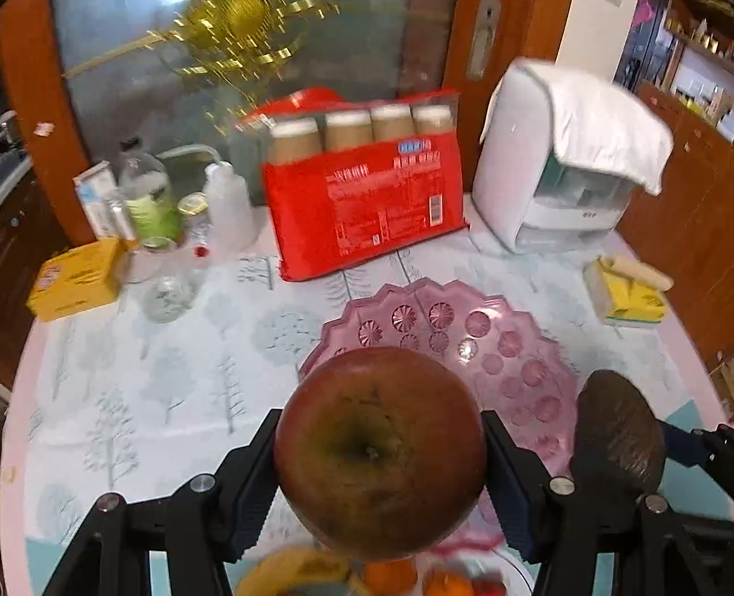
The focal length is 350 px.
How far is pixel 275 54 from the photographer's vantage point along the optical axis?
398 mm

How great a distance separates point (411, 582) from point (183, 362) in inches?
13.39

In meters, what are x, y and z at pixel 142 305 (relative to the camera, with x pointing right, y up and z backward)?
(-0.317, -0.004, -0.416)

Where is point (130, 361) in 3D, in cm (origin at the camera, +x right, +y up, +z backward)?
(-30.4, -7.3, -36.3)

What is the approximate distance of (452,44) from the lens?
1.367 ft

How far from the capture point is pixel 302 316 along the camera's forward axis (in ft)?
1.39

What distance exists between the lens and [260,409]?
1.120 ft

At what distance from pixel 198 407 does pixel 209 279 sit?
0.621 ft

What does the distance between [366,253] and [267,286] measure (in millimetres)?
138

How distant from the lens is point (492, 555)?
0.25 m

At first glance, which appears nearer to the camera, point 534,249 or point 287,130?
point 287,130

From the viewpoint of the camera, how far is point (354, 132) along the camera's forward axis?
38.4cm

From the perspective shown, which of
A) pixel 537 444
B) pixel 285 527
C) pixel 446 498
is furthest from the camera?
pixel 537 444

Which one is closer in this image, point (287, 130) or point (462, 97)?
point (287, 130)

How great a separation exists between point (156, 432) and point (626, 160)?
0.68 m

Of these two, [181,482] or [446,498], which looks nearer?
[446,498]

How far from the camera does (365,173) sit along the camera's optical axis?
0.40 m

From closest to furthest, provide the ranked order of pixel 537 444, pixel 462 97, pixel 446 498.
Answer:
pixel 446 498, pixel 537 444, pixel 462 97

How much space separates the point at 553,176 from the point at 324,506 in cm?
46.9

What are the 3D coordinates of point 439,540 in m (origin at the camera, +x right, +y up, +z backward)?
(0.019, -0.064, -0.075)

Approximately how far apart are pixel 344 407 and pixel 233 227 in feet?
1.45

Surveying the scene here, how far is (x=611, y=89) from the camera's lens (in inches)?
13.19

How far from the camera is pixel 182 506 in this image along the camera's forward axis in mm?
60
